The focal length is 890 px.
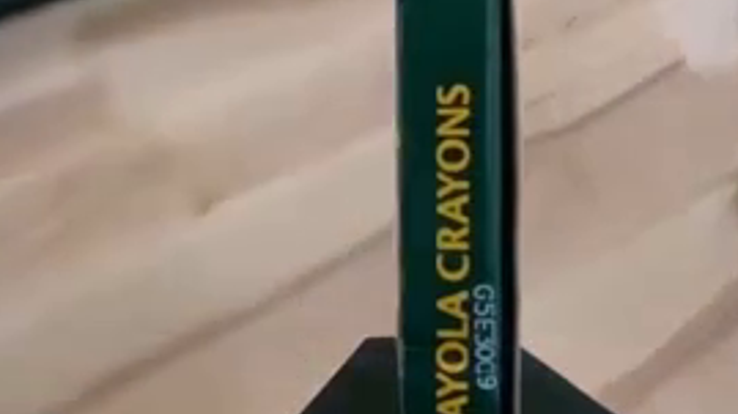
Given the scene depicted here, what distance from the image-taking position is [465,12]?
3.04 inches

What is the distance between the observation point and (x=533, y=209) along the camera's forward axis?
0.36 metres

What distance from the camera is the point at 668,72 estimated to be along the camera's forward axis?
15.86 inches

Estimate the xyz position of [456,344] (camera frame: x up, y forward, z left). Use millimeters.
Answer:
(-12, 79, -8)

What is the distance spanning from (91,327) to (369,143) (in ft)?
0.41

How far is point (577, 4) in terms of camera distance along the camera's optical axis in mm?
400

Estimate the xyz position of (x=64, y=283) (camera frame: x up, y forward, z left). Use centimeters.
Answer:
(-2.6, 30.4, 10.5)

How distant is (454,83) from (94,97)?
0.896 feet

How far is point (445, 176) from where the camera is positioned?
7.8 cm

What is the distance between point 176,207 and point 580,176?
0.17 meters

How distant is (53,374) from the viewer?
294 mm

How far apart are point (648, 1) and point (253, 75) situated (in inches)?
7.50

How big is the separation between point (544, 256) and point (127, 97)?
173 mm

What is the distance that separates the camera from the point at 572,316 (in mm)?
353

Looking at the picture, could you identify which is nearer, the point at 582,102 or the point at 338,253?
the point at 338,253

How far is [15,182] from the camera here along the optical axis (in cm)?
30.9

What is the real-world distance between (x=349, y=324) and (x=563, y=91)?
14.2 cm

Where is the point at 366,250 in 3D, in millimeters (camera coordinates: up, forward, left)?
(-17, 338, 1)

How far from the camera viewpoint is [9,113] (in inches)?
12.45
